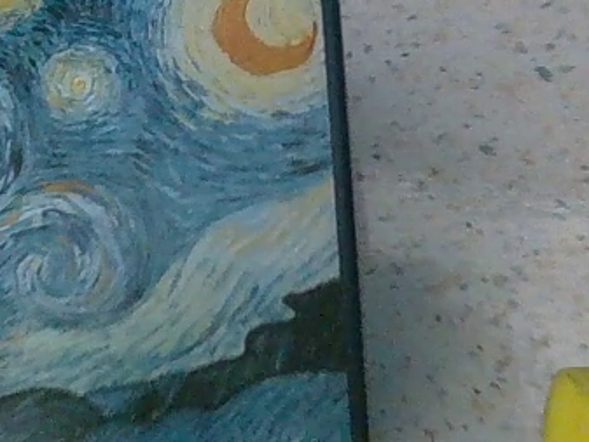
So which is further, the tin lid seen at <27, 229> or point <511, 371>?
Point <511, 371> is the more distant one.
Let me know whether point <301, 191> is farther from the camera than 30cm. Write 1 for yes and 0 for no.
0
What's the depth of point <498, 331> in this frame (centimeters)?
18.5cm, roughly.
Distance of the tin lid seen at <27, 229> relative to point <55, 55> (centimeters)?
The distance is about 3.4cm.
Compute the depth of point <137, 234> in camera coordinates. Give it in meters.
It's 0.121m away.
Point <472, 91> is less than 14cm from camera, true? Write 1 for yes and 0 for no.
0
